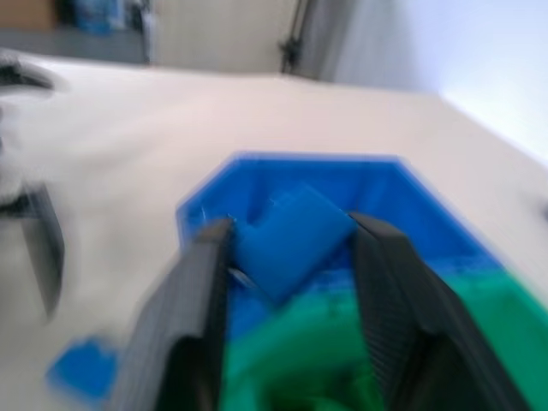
Q: Please determine how far apart the point at 228,247 and the blue block near 291,235 are. Measure in m.
A: In the real scene, the point at 228,247 and the blue block near 291,235 are separated by 0.018m, point to point.
Q: Where in the image do you see a blue bin, and how far from the camera (in m)?
A: 390,184, 0.285m
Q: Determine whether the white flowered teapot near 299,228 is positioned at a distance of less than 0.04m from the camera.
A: I don't see any white flowered teapot in this image.
Q: Tell me the distance from the viewpoint to the point at 242,236. Measure in m.
A: From the viewpoint of this photo, the point at 242,236 is 0.091m away.
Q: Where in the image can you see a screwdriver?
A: I can't spot any screwdriver.
